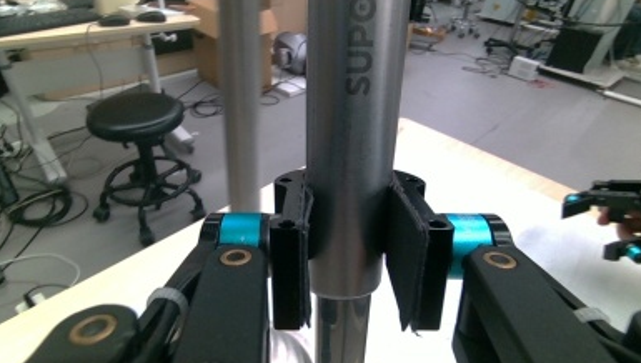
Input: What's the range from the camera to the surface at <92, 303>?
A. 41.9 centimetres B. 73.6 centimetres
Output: A
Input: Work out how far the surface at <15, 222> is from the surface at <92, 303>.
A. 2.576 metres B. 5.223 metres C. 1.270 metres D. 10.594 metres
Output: C
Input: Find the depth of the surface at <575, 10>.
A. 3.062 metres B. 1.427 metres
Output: A
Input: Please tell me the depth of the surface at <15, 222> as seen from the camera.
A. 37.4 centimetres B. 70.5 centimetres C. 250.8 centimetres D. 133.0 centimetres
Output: D
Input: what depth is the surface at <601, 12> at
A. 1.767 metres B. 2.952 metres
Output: B
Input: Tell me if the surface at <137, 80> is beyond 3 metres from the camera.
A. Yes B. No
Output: B
